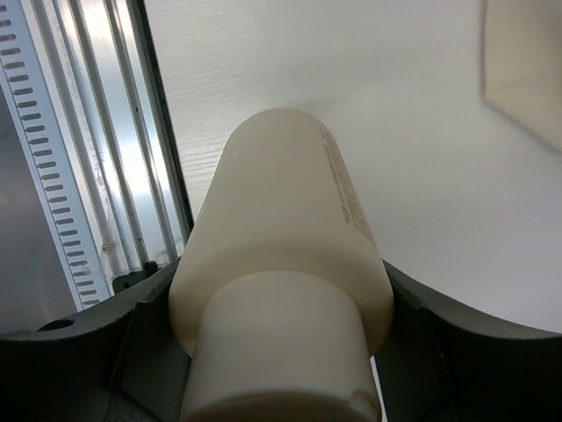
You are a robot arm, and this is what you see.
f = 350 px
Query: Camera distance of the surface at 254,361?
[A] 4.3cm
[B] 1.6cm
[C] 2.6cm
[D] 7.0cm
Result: [D] 7.0cm
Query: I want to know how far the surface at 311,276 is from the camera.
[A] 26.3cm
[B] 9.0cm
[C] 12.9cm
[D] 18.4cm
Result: [B] 9.0cm
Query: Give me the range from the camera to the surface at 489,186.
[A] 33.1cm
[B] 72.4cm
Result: [A] 33.1cm
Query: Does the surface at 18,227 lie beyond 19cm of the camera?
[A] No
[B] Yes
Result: [B] Yes
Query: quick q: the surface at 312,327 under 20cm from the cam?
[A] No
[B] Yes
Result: [B] Yes
